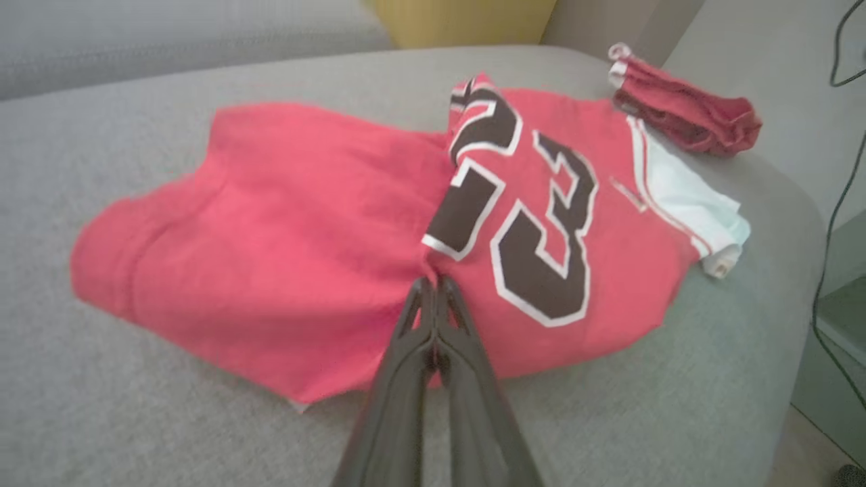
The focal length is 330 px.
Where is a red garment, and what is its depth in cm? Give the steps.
Pixel: (711, 124)
Edges: (610, 77), (755, 141)
Size in the image = √((755 − 610)² + (141 − 77)²) = 158 px
Real size ≈ 16.1 cm
Distance = focal length × real size ÷ size in the image = 330 × 16.1 ÷ 158 = 33.6 cm
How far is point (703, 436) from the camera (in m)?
0.17
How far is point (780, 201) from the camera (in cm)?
37.5
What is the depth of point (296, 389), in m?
0.11
